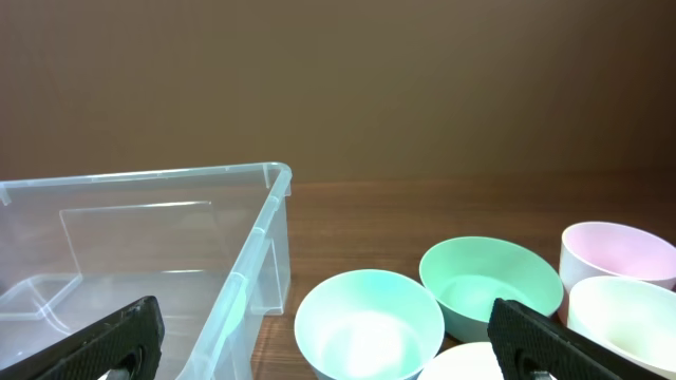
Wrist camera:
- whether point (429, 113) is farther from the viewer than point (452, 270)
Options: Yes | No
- Yes
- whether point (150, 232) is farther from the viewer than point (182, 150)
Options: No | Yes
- No
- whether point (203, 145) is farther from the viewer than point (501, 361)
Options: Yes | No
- Yes
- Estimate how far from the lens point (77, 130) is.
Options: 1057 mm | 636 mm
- 636 mm
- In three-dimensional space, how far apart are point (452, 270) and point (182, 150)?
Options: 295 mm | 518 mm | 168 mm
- 518 mm
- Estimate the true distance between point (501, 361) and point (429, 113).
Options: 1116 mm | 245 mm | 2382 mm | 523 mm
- 523 mm
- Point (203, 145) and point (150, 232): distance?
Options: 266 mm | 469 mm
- 266 mm
